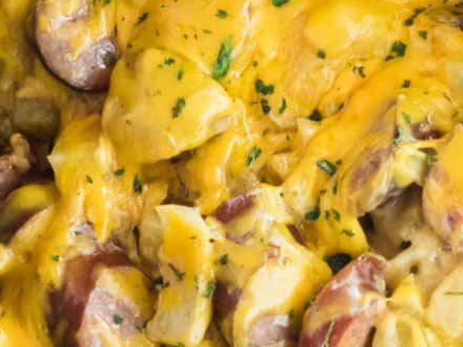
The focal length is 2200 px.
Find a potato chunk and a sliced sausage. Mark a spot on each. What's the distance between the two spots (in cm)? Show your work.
Potato chunk: at (162, 107), depth ≈ 52.4 cm
Sliced sausage: at (340, 337), depth ≈ 51.3 cm
Difference in the image plane ≈ 6.9 cm
Depth difference = 52.4 − 51.3 = 1.1 cm
Distance = √(difference in the image plane² + depth difference²) = √(6.9² + 1.1²) = 7.0 cm
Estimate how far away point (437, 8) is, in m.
0.549
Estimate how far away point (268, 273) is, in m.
0.521
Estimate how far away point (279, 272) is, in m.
0.522
